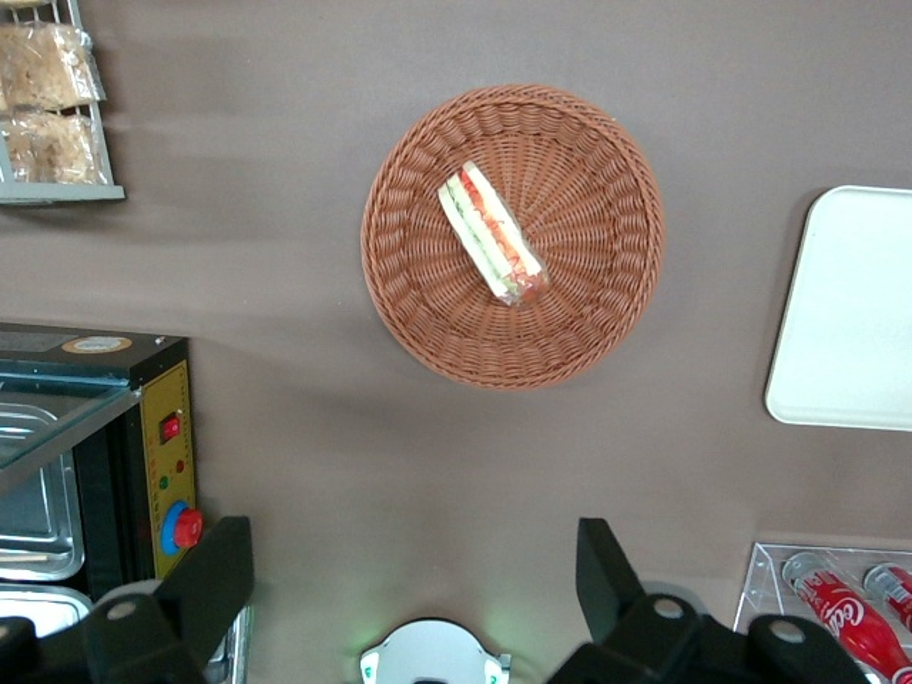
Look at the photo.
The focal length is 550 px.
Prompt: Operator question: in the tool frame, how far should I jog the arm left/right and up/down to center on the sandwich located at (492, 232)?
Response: 43 mm right and 99 mm up

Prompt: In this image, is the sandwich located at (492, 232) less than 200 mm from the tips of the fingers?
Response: no

